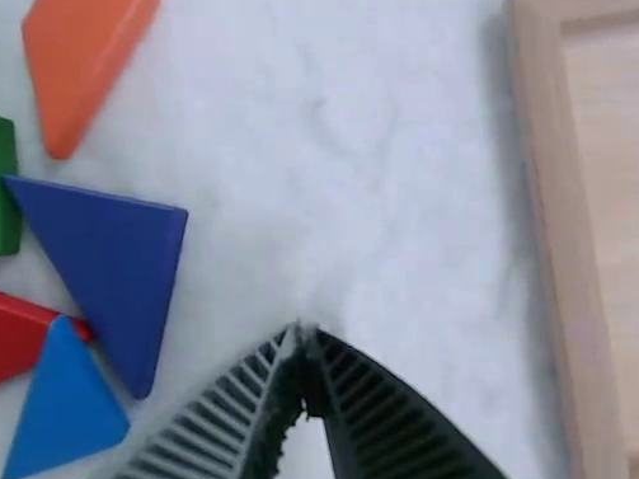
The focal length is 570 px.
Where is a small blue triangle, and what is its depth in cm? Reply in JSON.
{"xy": [61, 408], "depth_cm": 14.0}
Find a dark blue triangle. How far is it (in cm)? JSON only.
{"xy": [108, 269], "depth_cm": 13.9}
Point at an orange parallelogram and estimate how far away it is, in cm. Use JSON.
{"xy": [90, 33], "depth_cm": 14.3}
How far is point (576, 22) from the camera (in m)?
0.137
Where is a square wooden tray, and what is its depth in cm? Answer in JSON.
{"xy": [541, 202], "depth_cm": 13.7}
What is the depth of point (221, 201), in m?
0.147
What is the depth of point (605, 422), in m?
0.134
